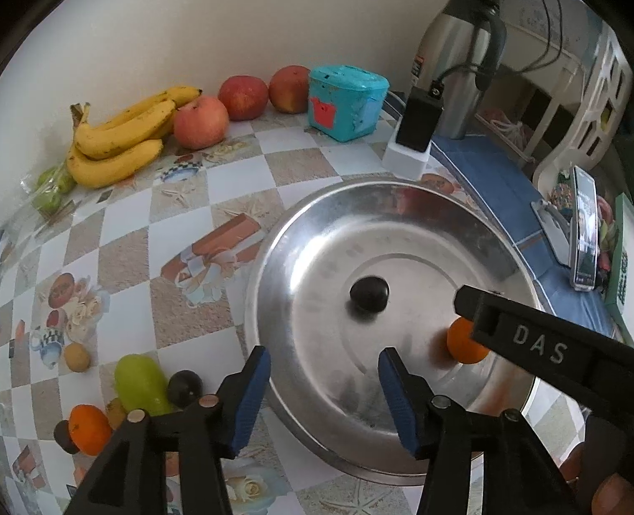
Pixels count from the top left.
Question: Determine the distance from the dark round fruit at 369,294 to the teal box at 346,101. Report lengths in millimeters. Digits only.
Answer: 220

Question: How much farther than the dark round fruit at 369,294 is the charger block at 415,134 from the camera, in millimeters? Digits only.
Answer: 70

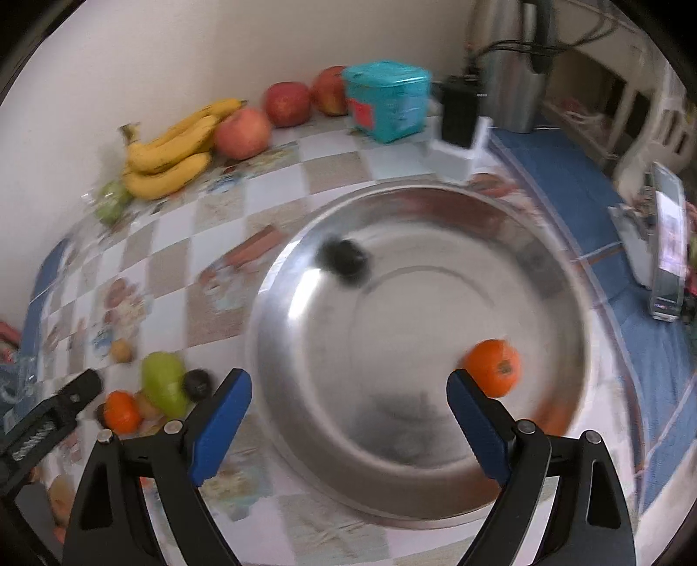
Question: Determine the distance from the teal box at 387,100 to the orange at 494,368. Report lengths in millimeters. Digits only.
Answer: 263

